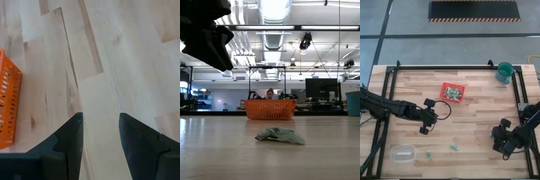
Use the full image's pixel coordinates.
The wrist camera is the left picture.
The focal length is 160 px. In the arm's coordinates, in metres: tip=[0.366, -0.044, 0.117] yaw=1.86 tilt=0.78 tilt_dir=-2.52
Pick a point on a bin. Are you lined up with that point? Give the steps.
Bin: pixel (0, 95)
Going straight down, the gripper lands at: (121, 137)
Error right in the image ≈ -0.156 m
Error up in the image ≈ 0.056 m
Image right, in the arm's axes = (cos(yaw), sin(yaw)) = (cos(1.86), sin(1.86)) = (-0.285, 0.958)
Image up, in the arm's axes = (-sin(yaw), cos(yaw)) = (-0.958, -0.285)
Move = error right × image right + error up × image up = -0.156 × (-0.285, 0.958) + 0.056 × (-0.958, -0.285) = (-0.009, -0.165) m
New position = tip + move = (0.366, -0.044) + (-0.009, -0.165) = (0.357, -0.209) m
Distance to move = √((-0.009)² + (-0.165)²) = 0.165 m
Lined up (within 0.02 m)? 0.165 ≥ 0.02, so no
